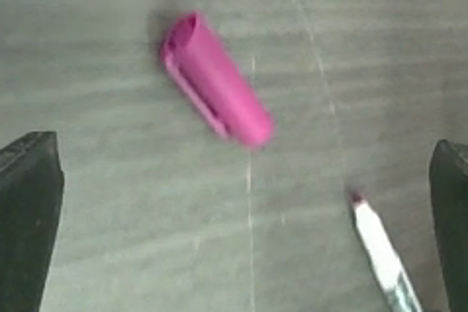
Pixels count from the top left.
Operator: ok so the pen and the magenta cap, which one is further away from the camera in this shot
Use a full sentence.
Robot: Between the pen and the magenta cap, the more distant from the lens is the pen.
